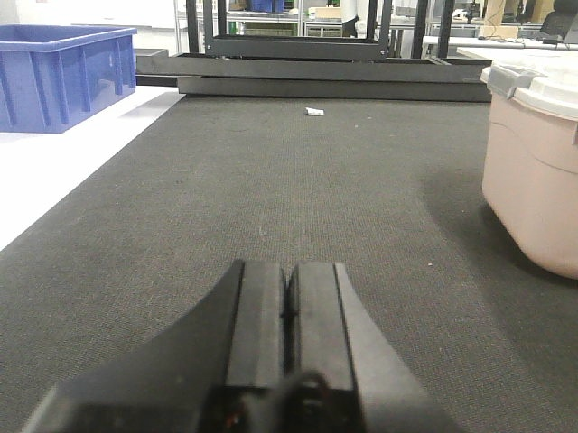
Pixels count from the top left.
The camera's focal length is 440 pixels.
Tell me the distance from the viewpoint to pixel (236, 106). Answer in a sentence. -> From where the picture was taken, pixel (236, 106) is about 94.0 centimetres away.
From this vantage point, how far off is pixel (436, 124)? Answer in a sentence. -> The z-distance from the camera to pixel (436, 124) is 82.8 centimetres.
What's the range from the camera to pixel (52, 95)? Answer in a sentence. -> Looking through the camera, pixel (52, 95) is about 77.9 centimetres away.
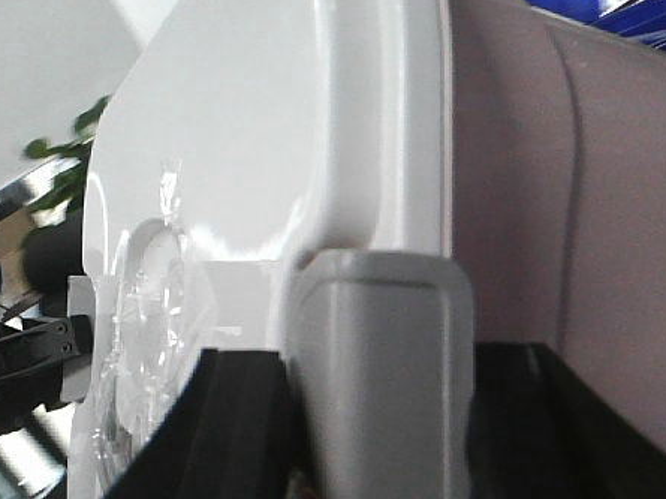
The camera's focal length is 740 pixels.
Tell me the distance from the viewpoint to pixel (596, 189). Answer in a sentence. -> From where the picture was taken, pixel (596, 189) is about 14.1 centimetres away.
From this vantage point, how far off is pixel (145, 444)? Answer in a sentence. -> The z-distance from the camera to pixel (145, 444) is 9.0 centimetres.
What's the range from the camera to pixel (611, 451)? Answer in a sentence. -> Looking through the camera, pixel (611, 451) is about 8.2 centimetres away.
